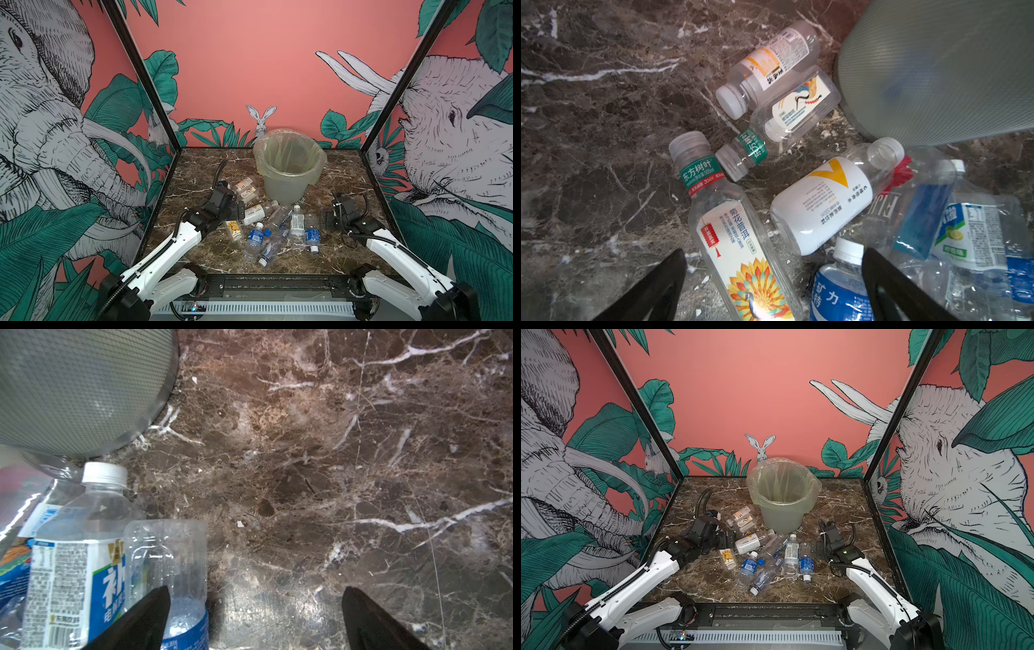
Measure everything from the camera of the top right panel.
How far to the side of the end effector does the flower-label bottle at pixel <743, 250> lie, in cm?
Should be 2.5 centimeters left.

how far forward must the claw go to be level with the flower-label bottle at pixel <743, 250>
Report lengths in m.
Around 0.049 meters to go.

